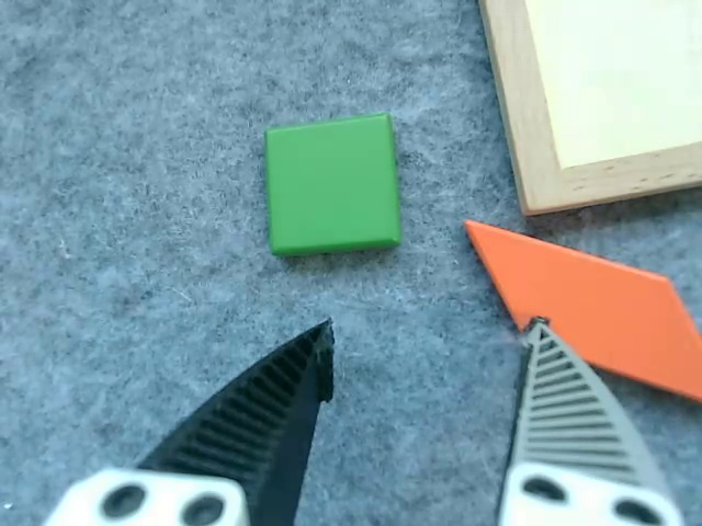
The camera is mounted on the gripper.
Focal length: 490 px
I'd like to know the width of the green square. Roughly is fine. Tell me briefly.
About 3 centimeters, judging by the image.
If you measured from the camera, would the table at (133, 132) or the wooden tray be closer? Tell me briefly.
Pretty sure it's the wooden tray.
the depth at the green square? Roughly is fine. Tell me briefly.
The depth is 13 centimeters.
